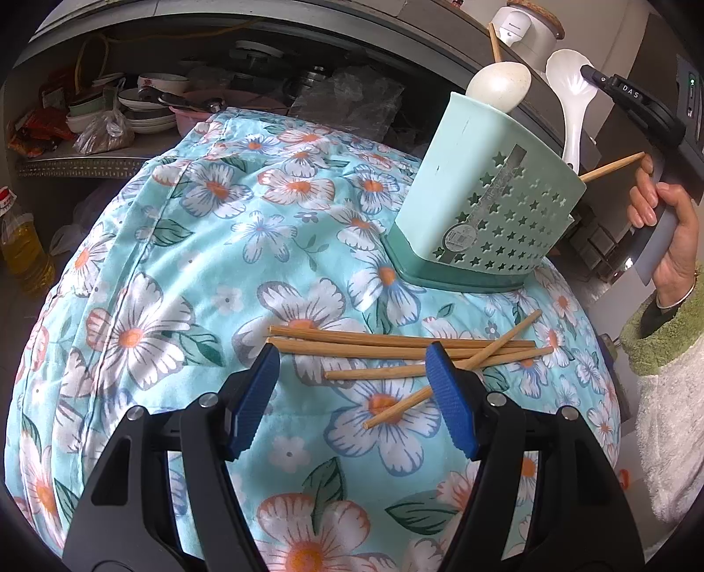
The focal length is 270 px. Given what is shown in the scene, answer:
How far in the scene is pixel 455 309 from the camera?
0.207 meters

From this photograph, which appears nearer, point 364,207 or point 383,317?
point 383,317

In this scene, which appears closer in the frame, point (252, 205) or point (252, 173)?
point (252, 205)

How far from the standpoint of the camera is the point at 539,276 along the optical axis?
0.304 metres

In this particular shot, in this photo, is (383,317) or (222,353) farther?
(383,317)

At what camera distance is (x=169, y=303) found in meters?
0.125

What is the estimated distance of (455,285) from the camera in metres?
0.219

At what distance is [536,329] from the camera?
22.9 centimetres

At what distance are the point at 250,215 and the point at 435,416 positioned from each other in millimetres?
182

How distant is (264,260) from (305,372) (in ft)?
0.243

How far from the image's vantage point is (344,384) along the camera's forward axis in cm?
13.6

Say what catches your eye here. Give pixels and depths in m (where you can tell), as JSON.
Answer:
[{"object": "mint utensil holder", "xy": [489, 207], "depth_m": 0.166}, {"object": "cream spoon", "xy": [500, 86], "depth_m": 0.116}, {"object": "oil bottle", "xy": [22, 247]}, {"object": "white rice spoon", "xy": [572, 93]}, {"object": "floral cloth", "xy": [176, 273], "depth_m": 0.136}, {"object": "chopstick", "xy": [612, 167]}]

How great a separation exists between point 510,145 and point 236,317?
0.188 metres

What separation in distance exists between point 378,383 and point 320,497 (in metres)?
0.072

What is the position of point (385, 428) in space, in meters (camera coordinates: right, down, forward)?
(0.017, 0.077, 0.126)

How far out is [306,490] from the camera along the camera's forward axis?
92 mm

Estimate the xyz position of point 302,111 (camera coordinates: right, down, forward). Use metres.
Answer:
(-0.106, -0.353, 0.479)

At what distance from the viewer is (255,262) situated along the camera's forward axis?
0.159m
